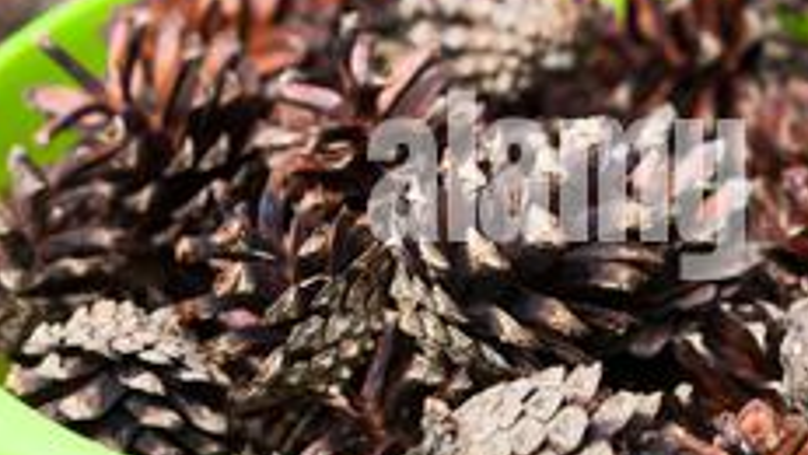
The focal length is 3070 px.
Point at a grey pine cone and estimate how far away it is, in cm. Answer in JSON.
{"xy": [131, 386], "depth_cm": 61.3}
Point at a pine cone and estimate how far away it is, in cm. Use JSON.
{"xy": [547, 260], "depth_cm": 60.7}
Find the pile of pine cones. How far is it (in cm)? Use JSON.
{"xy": [529, 330], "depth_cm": 61.2}
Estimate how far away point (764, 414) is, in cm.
61.5
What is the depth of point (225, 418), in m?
0.625
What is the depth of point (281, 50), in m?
0.696
